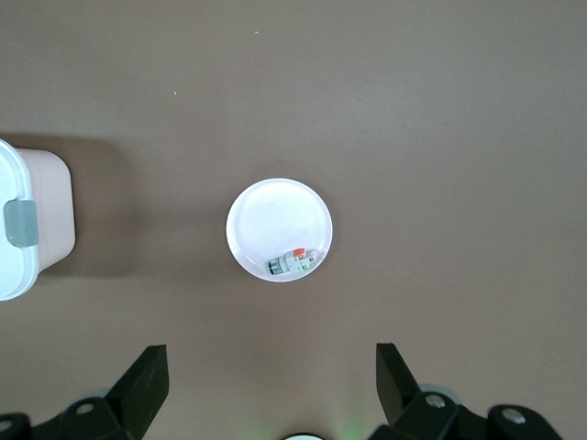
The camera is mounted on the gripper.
Exceeds 100 millimetres in width: the pink plate? Answer yes or no.
yes
